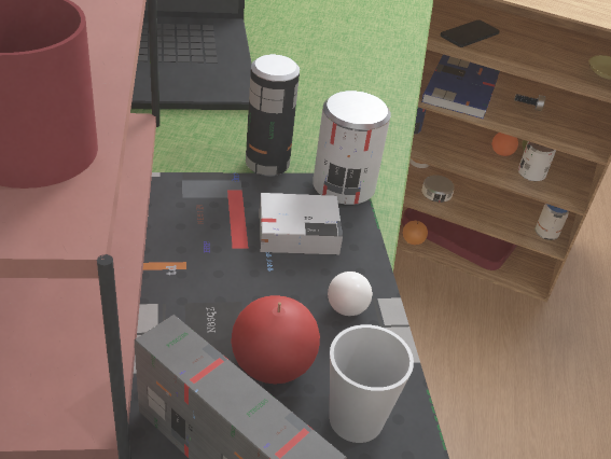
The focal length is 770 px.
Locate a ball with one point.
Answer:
[349,293]

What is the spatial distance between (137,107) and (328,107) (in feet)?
0.94

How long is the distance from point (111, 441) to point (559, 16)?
1.38 meters

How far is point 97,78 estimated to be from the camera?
615 mm

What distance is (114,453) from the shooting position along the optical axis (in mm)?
596

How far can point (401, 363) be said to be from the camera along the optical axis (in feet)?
2.03

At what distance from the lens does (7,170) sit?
494mm

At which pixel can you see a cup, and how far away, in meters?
(369, 367), 0.647 meters

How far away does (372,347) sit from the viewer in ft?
2.08

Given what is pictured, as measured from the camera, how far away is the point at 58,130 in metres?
0.49

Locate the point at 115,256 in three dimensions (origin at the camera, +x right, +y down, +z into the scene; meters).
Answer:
(-0.186, 0.027, 0.752)

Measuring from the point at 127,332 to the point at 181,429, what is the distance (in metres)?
0.13

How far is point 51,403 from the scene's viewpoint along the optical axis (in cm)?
61.8

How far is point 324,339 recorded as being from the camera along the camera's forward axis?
0.72 meters

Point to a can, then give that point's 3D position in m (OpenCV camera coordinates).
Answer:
(272,114), at (-0.037, -0.126, 0.842)

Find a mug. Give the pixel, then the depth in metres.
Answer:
(19, 93), 0.459 metres

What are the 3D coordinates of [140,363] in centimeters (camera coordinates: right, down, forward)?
(-12.7, 10.4, 59.0)

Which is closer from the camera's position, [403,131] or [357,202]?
[357,202]

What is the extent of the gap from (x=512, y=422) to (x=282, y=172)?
111.3 cm
